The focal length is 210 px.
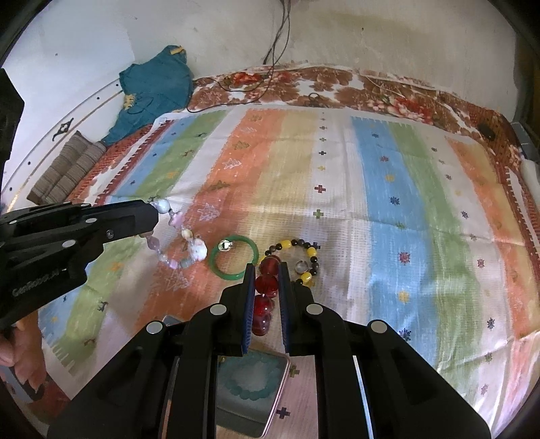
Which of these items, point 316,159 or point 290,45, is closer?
point 316,159

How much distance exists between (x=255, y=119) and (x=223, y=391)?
623 millimetres

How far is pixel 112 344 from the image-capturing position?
210 mm

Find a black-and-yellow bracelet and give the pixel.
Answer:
[303,252]

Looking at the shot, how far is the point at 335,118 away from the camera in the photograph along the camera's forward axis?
528 mm

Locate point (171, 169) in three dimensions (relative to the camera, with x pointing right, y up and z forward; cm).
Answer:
(-24.1, 12.6, 45.6)

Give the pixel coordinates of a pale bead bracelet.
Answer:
(182, 246)

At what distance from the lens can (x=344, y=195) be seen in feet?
1.13

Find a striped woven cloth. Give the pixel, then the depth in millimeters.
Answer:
[387,202], 328 millimeters

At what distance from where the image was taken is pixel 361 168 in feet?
1.26

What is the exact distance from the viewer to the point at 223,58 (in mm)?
754

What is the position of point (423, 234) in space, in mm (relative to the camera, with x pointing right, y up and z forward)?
(258, -22, 281)

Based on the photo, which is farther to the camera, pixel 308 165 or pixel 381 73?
pixel 381 73

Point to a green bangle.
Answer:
(233,258)

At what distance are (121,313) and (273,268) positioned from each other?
291 mm

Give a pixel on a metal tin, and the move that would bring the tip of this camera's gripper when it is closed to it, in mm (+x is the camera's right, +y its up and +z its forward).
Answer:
(249,391), offset (-25, -163, 52)

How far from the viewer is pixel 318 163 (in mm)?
404

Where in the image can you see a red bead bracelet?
[265,297]

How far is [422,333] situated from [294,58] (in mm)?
1006

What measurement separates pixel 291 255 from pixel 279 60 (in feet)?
2.87

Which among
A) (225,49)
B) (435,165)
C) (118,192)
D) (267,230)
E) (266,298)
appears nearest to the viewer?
(266,298)

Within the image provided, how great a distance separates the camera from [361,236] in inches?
11.51

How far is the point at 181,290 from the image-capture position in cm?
27.3
